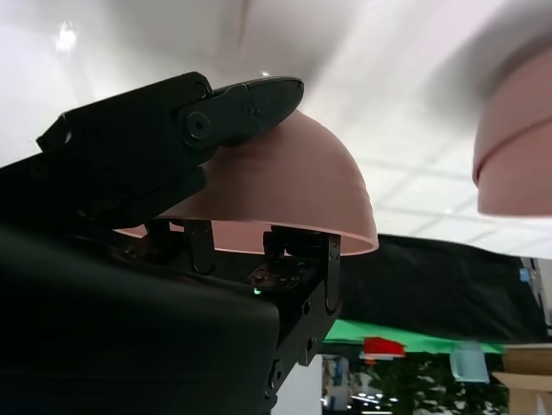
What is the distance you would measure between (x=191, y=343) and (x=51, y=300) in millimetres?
27

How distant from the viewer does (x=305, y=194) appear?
0.436 feet

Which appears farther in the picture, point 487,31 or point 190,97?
point 487,31

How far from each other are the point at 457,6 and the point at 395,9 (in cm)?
2.9

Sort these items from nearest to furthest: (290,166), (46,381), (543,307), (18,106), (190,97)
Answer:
(46,381), (190,97), (290,166), (18,106), (543,307)

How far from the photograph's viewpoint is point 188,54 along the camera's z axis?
0.21 meters

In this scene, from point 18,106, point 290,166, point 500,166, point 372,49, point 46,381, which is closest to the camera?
point 46,381

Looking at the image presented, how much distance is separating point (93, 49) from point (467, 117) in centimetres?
24.4

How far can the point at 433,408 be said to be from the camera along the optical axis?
3.14 meters

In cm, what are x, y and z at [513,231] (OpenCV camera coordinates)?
(31.8, 3.2, 49.0)

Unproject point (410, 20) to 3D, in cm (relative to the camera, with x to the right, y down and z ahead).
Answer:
(6.7, -9.4, 18.4)

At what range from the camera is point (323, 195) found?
13.6cm

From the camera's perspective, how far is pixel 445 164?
0.33m

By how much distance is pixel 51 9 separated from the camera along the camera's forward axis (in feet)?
0.62

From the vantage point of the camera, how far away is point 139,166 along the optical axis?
0.290 ft

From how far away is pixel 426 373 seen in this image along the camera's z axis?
3.16 meters

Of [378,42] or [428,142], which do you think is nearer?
[378,42]

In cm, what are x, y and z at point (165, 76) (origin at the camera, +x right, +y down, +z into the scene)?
(-6.9, -8.1, 23.4)

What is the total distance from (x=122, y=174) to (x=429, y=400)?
3.71m

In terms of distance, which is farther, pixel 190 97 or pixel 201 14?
pixel 201 14

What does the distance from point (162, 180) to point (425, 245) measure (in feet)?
3.12

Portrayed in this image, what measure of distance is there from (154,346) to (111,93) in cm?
22.4

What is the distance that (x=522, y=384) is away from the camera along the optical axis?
179.1 centimetres
